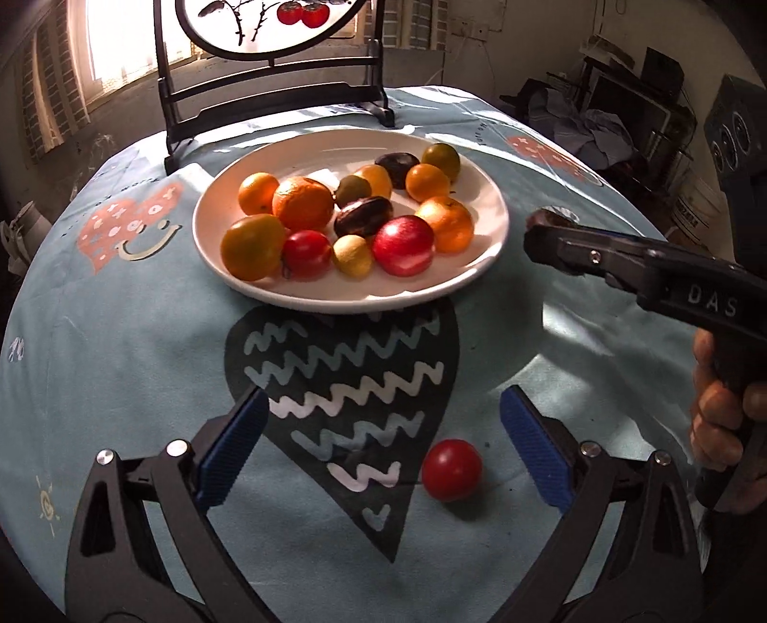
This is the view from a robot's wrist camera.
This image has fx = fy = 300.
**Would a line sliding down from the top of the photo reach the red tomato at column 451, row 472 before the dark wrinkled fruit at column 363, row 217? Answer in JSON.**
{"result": "no"}

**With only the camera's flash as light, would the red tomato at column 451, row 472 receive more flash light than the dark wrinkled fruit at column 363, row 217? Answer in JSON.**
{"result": "yes"}

